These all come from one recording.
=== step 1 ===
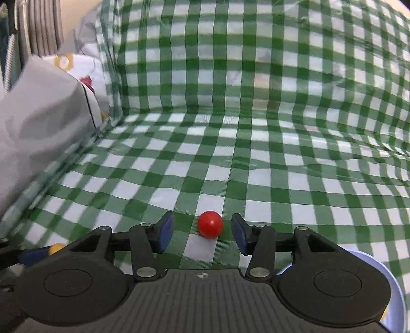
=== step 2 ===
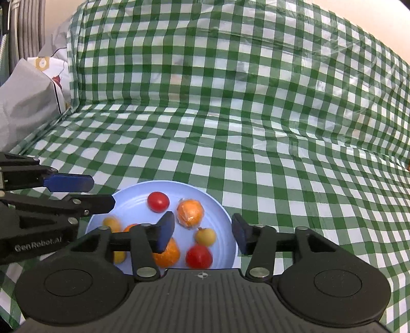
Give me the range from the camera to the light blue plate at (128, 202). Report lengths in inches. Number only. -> 10.9
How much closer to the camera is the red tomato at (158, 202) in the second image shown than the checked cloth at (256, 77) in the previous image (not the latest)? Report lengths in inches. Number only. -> 3.9
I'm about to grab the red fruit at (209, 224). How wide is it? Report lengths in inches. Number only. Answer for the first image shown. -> 1.2
